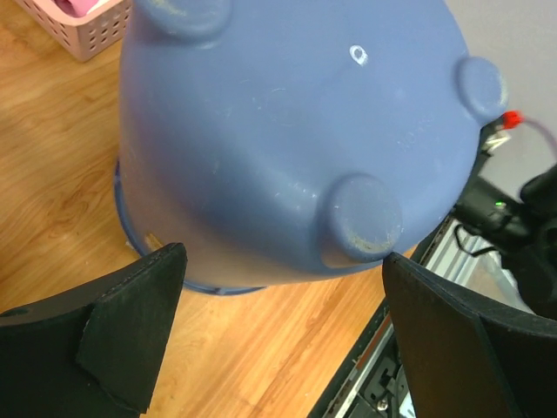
The Euclidean distance from the gripper fingertips to the blue container seen at 298,141 is 1.9 inches.
